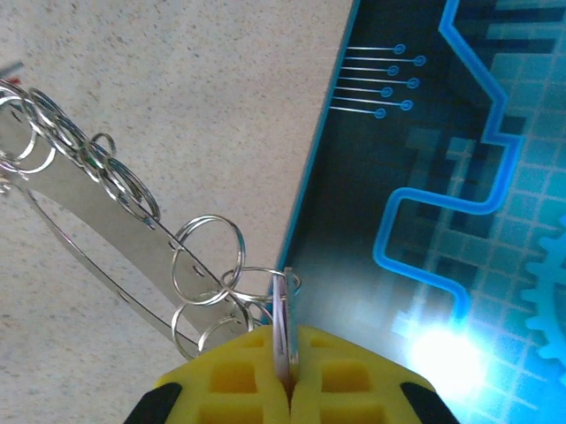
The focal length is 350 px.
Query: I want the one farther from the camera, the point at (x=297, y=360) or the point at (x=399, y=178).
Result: the point at (x=399, y=178)
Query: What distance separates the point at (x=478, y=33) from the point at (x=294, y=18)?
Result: 11.0 in
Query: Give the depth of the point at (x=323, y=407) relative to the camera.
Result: 2.2 in
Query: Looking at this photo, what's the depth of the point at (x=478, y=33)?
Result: 20.2 in
